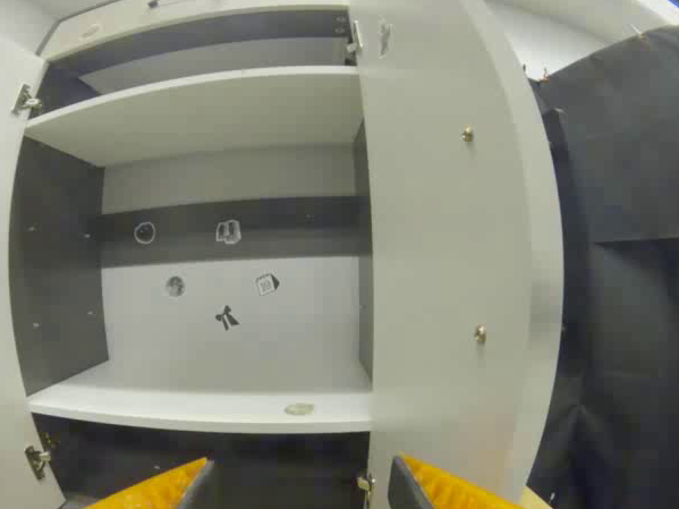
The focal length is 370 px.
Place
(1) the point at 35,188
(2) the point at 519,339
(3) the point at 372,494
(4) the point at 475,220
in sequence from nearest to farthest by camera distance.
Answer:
1. (2) the point at 519,339
2. (4) the point at 475,220
3. (3) the point at 372,494
4. (1) the point at 35,188

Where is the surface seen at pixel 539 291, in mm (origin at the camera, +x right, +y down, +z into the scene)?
(72, 12, 117)

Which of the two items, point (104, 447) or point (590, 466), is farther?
point (590, 466)

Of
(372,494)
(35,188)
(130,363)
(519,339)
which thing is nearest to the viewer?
(519,339)

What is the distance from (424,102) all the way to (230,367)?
57.8 centimetres

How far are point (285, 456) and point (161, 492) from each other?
52.9 cm

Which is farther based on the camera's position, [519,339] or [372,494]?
[372,494]

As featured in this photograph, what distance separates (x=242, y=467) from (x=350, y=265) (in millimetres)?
437

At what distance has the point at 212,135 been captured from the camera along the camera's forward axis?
0.559 meters

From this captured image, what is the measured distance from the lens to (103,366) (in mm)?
525

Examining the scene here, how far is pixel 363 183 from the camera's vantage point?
0.563m

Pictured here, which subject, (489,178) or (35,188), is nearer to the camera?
(489,178)

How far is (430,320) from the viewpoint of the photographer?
210 mm

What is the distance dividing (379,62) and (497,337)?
0.288 metres

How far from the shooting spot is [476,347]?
0.152m

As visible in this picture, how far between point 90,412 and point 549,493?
1.305 m

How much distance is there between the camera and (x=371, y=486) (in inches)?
11.99

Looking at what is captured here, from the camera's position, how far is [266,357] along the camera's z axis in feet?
1.999

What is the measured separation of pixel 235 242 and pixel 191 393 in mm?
323

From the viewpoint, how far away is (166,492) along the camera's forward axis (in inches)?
3.49

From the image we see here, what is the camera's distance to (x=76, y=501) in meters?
0.296

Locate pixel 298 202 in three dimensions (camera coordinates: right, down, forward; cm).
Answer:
(-7.1, -10.8, 64.7)

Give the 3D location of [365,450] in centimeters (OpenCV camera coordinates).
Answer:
(3.5, 24.3, 34.7)
